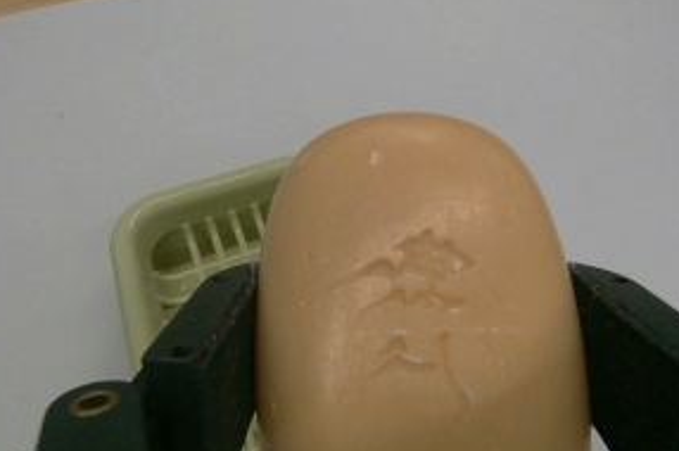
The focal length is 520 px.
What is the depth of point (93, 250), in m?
0.206
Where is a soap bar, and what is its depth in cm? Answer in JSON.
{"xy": [423, 404], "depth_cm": 7.2}
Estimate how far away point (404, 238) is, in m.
0.080
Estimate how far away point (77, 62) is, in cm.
26.0
